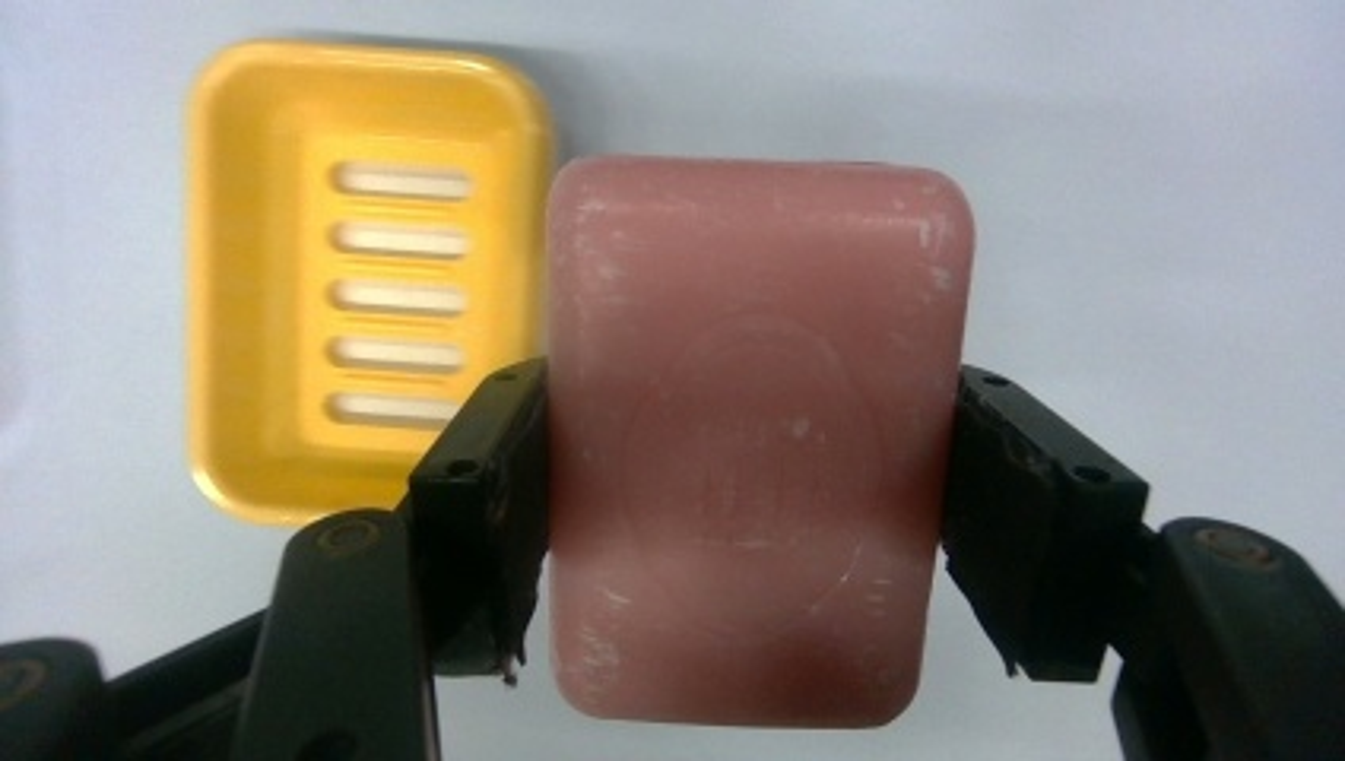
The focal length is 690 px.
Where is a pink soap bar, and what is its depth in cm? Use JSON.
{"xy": [759, 280], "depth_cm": 7.5}
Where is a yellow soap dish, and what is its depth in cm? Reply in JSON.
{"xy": [372, 156], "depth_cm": 20.2}
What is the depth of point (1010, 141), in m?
0.215
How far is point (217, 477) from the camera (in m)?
0.189
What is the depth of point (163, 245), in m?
0.216
